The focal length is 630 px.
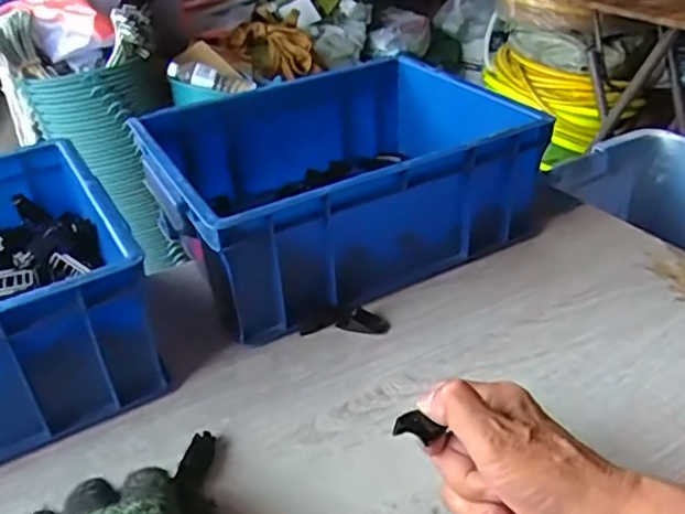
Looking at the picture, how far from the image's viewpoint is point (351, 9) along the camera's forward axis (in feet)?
7.92

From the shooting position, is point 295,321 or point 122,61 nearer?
point 295,321

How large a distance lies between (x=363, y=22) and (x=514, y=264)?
2054mm

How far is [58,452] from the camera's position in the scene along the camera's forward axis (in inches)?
17.79

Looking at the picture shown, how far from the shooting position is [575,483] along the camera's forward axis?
1.034ft

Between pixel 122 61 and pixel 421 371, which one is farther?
pixel 122 61

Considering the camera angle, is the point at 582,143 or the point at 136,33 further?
the point at 582,143

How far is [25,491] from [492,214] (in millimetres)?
447

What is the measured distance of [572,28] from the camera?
194.0 centimetres

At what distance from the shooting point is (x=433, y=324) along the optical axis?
0.55 m

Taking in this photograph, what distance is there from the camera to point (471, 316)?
0.55 m

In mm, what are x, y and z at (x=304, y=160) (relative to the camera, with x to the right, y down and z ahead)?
(-45, -114, 745)

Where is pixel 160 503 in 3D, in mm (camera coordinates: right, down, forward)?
(-99, 134, 344)

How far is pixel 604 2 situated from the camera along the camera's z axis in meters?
1.48

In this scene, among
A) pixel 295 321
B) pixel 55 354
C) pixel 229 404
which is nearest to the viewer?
pixel 55 354

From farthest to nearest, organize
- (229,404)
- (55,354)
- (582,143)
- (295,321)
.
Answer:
(582,143)
(295,321)
(229,404)
(55,354)

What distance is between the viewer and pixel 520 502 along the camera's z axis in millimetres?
323

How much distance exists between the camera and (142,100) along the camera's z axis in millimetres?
1463

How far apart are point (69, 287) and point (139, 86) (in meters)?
1.16

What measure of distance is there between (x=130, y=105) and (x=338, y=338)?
3.647ft

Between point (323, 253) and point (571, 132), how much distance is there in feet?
5.66

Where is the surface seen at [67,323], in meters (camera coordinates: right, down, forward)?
(-0.182, 0.044, 0.418)

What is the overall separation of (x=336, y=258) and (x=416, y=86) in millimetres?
303
